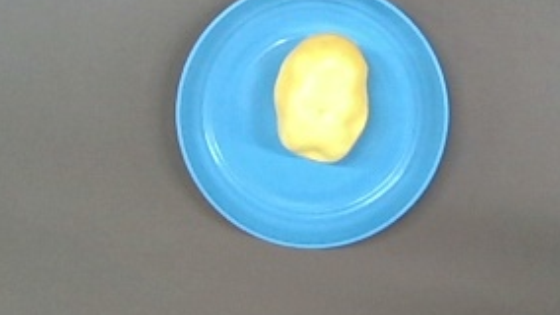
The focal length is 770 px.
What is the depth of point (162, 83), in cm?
57.7
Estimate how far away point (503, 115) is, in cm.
59.0
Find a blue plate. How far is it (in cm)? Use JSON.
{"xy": [294, 201], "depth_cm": 57.9}
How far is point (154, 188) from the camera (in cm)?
58.3
